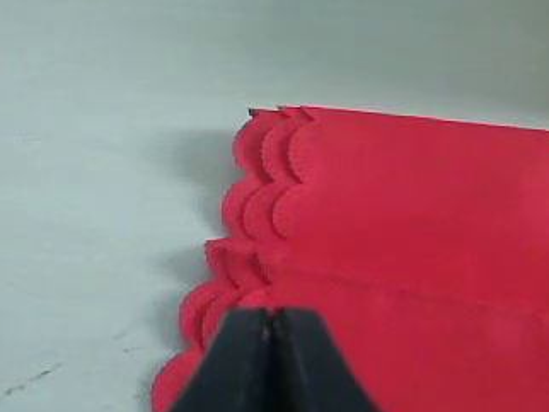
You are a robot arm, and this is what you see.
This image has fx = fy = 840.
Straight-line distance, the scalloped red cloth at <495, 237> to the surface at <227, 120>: seventeen centimetres.
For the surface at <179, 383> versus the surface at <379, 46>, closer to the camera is the surface at <179, 383>.
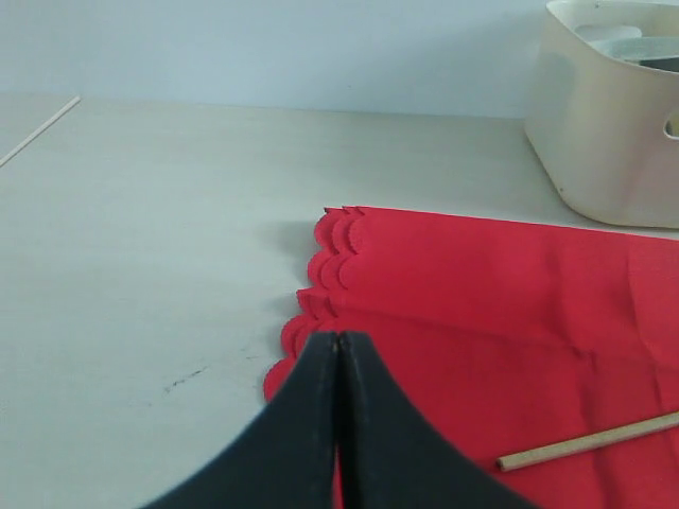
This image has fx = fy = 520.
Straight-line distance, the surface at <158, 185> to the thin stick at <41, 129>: twenty-two centimetres.
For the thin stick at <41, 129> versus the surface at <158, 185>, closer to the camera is the surface at <158, 185>.
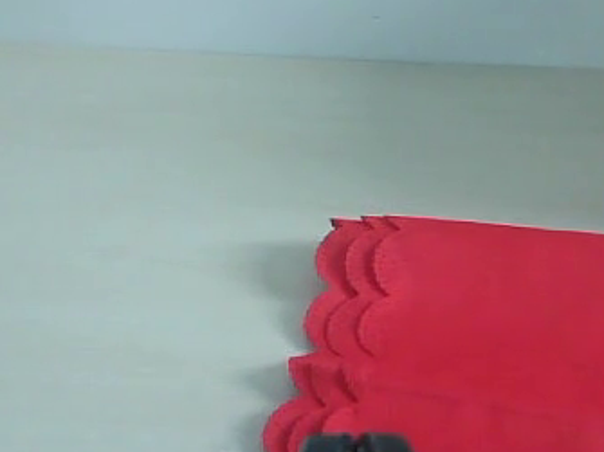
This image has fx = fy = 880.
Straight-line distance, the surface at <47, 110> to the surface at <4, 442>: thirty centimetres.
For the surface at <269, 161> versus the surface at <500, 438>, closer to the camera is the surface at <500, 438>.
